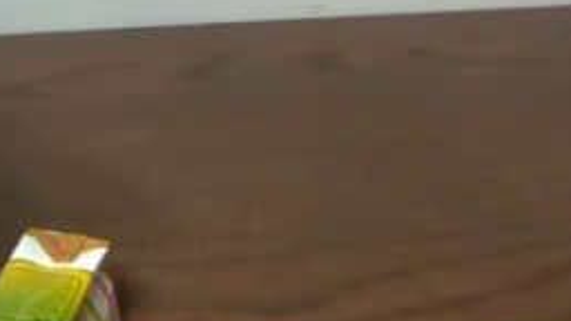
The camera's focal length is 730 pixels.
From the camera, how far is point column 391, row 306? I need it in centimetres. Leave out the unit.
34

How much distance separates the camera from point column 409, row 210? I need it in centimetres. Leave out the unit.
40

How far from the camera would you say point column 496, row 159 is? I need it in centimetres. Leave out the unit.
45

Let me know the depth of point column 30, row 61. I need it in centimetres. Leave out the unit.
54

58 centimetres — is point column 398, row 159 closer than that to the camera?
Yes.

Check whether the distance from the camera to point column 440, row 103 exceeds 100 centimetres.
No.

